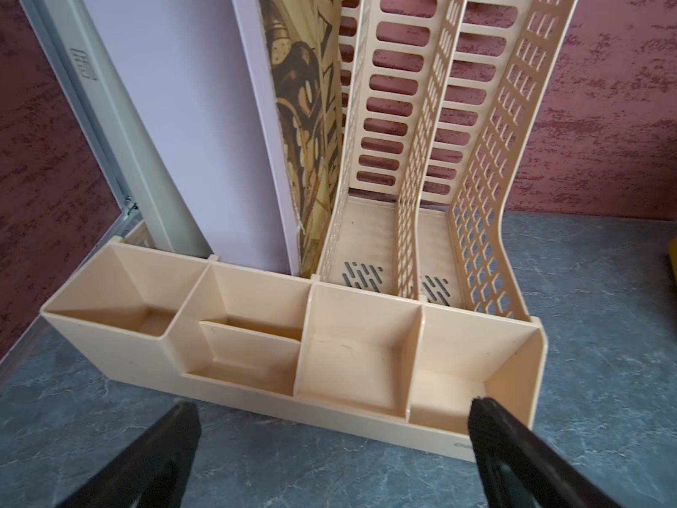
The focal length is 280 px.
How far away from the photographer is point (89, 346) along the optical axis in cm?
19.2

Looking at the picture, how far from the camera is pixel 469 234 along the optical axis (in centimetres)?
34.9

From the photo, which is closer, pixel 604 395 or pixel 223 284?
pixel 223 284

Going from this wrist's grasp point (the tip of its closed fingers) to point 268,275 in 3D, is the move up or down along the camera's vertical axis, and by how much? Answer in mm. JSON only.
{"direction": "up", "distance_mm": 35}

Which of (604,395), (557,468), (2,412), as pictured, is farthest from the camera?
(604,395)

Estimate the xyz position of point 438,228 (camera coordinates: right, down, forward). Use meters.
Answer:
(0.147, -0.035, 0.422)

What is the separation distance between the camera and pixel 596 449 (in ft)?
0.787

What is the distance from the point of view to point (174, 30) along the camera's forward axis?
13.0cm

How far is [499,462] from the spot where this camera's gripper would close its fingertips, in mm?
49

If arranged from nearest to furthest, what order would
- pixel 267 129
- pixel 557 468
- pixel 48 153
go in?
pixel 557 468
pixel 267 129
pixel 48 153

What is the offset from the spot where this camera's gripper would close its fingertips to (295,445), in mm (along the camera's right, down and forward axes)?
(-32, 89, 126)

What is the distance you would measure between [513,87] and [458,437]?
1.014ft

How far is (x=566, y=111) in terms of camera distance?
1.337 ft

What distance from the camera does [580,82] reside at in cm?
38.3

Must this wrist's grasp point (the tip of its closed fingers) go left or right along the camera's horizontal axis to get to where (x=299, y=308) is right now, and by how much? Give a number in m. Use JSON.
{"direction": "left", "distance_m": 0.030}

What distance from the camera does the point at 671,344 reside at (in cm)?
32.1

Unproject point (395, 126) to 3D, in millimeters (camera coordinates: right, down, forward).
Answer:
(76, -159, 381)

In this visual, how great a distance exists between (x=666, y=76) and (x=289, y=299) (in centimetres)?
55.7

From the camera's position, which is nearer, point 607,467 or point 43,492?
point 43,492

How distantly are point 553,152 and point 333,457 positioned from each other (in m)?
0.504

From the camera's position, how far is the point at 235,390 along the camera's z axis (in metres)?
0.204

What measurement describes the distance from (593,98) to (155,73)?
526mm

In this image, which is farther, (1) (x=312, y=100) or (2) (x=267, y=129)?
(1) (x=312, y=100)

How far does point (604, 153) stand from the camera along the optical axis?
451 mm

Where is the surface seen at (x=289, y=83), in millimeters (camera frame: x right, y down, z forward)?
(-33, -105, 186)

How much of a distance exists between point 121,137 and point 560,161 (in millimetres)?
568

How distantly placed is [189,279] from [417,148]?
0.903 feet
